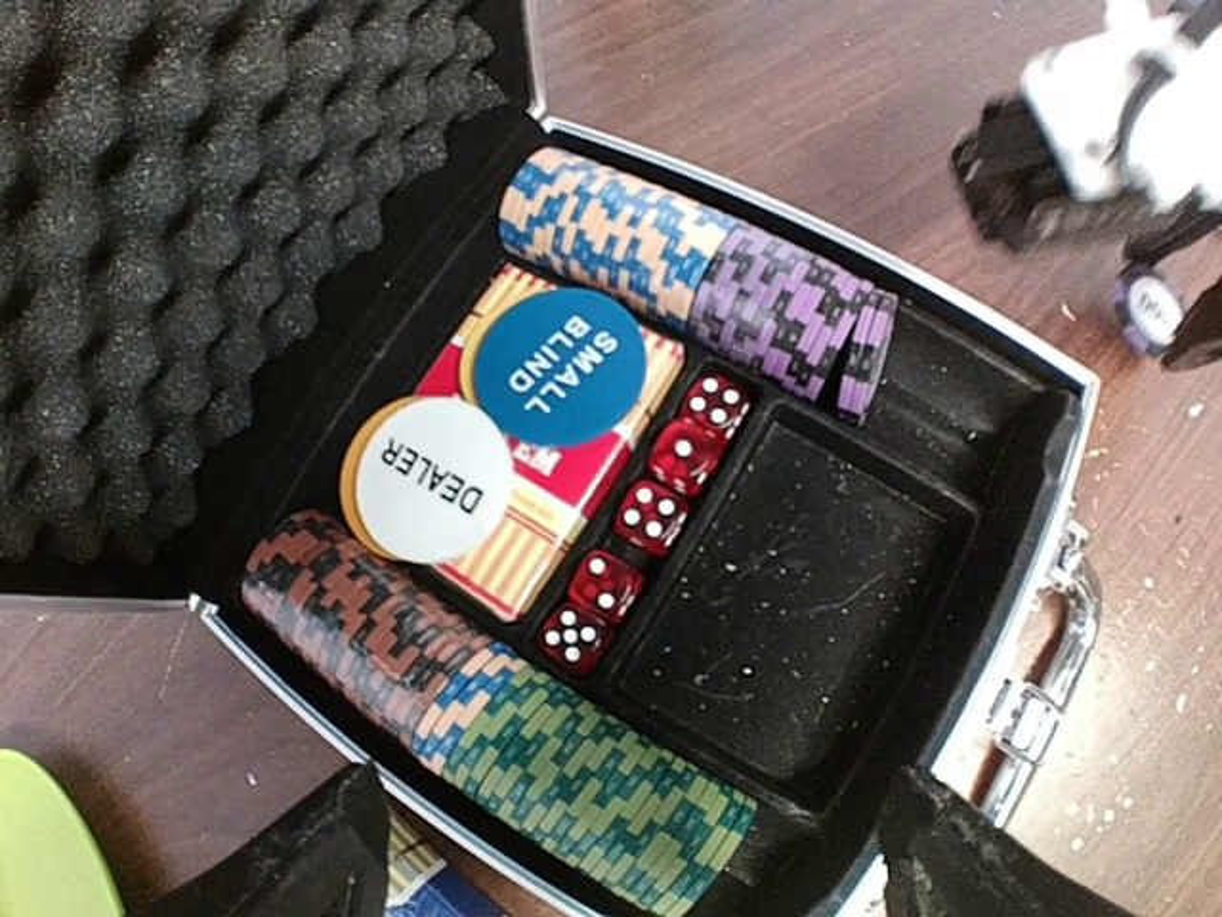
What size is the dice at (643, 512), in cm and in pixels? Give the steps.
Real size ~ 1.7 cm
Edge pixels: (622, 502), (679, 530)
Size in pixels = sqrt((679 - 622)**2 + (530 - 502)**2) = 64 px
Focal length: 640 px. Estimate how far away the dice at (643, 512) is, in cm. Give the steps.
Depth = focal length * real size / size in pixels = 640 * 1.7 / 64 = 17.0 cm
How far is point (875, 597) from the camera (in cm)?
17.7
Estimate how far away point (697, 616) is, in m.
0.181
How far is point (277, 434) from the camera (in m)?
0.170
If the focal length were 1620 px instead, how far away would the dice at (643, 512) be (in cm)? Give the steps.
Depth = focal length * real size / size in pixels = 1620 * 1.7 / 64 = 43.0 cm
